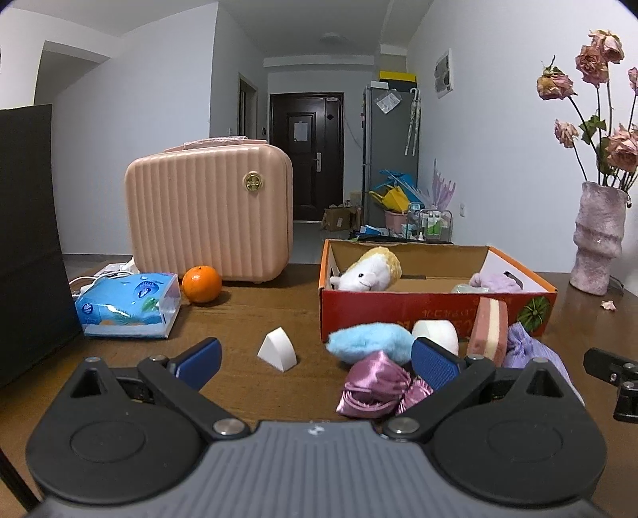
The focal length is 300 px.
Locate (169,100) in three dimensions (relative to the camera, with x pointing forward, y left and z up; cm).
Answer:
(225.6, 140.9, 158.2)

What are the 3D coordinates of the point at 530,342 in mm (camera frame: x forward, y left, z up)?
(251, -227, -80)

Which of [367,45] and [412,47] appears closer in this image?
[412,47]

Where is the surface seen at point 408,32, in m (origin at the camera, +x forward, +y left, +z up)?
(2.408, -0.999, 2.563)

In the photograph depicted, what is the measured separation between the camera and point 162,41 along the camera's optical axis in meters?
2.030

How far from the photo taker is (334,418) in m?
0.234

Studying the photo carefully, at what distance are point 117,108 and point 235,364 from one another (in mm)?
3295

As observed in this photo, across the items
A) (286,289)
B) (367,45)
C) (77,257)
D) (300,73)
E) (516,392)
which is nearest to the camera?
(516,392)

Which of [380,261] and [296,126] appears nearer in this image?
[380,261]

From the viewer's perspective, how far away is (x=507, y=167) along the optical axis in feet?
3.810

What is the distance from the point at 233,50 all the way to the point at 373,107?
1688 millimetres

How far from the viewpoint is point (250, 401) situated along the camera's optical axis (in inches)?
9.89

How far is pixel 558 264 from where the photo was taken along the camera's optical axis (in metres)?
0.822

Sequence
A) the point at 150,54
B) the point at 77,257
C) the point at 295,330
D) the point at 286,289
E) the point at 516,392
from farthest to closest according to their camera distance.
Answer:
1. the point at 77,257
2. the point at 150,54
3. the point at 286,289
4. the point at 295,330
5. the point at 516,392

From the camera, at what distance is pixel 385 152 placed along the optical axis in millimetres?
2779

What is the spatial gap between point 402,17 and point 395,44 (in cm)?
72.4

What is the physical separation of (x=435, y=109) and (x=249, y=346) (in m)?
2.516

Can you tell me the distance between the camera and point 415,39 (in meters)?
2.372

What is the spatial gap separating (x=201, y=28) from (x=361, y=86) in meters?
2.755

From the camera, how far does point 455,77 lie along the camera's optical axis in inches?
63.00

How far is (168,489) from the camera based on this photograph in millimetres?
36

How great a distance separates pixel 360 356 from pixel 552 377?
189 mm

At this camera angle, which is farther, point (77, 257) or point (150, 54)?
point (77, 257)
